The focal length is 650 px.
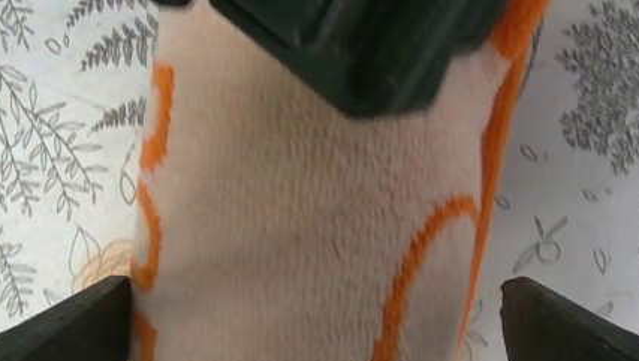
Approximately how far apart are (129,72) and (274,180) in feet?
0.302

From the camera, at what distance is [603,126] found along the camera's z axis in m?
0.179

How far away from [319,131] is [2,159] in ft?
0.423

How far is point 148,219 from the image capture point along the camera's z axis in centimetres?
13.0

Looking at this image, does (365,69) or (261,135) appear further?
(261,135)

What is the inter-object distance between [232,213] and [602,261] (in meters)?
0.119

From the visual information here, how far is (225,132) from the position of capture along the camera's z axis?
11.8 centimetres

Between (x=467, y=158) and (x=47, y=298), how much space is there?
14.7 centimetres

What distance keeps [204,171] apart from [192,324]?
31 mm

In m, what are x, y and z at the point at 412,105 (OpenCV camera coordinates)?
(0.012, -0.009, 0.081)

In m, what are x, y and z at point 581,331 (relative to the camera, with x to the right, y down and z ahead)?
(0.043, 0.025, 0.105)

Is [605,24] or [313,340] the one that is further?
[605,24]

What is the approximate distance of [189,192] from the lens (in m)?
0.123

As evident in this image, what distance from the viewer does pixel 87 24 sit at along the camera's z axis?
0.188m

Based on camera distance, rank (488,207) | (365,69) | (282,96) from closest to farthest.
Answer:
(365,69)
(282,96)
(488,207)

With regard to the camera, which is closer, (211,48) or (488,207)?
(211,48)

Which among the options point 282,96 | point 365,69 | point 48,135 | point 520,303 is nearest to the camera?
point 365,69

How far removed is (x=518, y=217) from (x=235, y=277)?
0.318ft

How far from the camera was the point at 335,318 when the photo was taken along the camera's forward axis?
0.397 feet

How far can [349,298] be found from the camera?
120 mm

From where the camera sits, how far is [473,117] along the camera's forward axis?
0.129 metres

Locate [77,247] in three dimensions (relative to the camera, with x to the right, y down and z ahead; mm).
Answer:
(-76, 21, 202)

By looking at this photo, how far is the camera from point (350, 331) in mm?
122
